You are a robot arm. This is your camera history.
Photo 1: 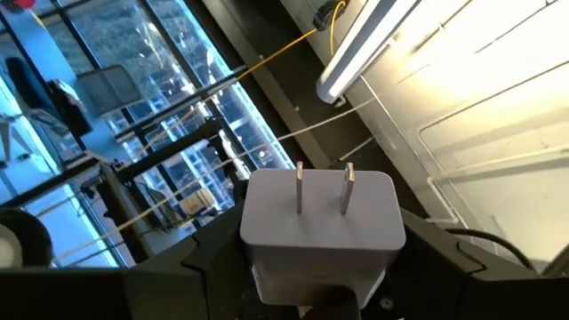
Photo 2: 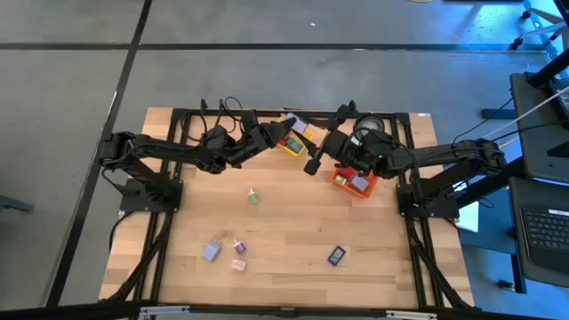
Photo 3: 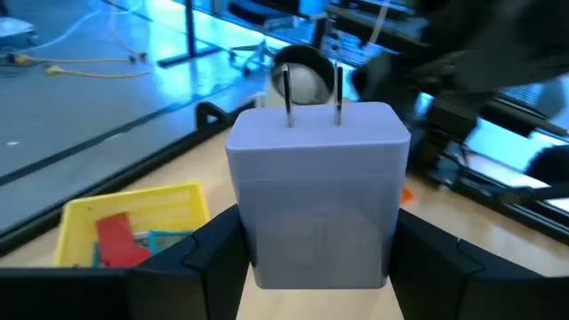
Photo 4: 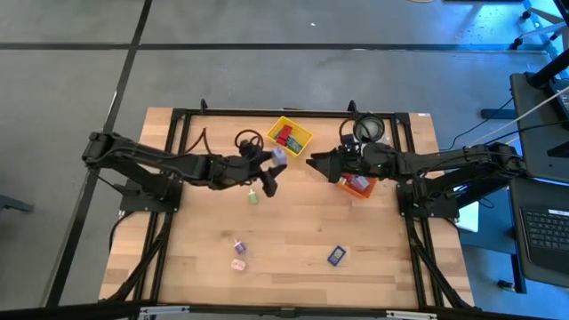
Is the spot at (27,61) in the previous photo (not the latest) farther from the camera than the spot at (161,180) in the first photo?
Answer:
no
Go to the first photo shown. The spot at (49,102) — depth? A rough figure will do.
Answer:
about 2.1 m
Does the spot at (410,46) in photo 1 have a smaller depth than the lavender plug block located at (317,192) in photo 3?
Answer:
no
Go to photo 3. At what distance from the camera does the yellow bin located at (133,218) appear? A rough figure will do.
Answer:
about 0.4 m
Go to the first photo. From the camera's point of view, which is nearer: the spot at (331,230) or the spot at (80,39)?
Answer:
the spot at (331,230)
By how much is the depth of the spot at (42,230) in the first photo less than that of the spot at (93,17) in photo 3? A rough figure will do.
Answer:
2.9 m
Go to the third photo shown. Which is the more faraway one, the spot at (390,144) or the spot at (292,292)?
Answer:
the spot at (292,292)
